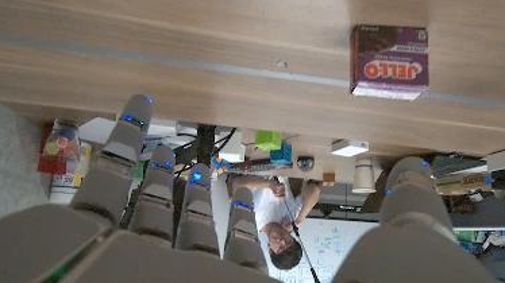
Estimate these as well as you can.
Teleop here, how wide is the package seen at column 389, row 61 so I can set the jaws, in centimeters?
9.2 cm
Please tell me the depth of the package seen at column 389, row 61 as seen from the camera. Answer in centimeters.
35.9 cm
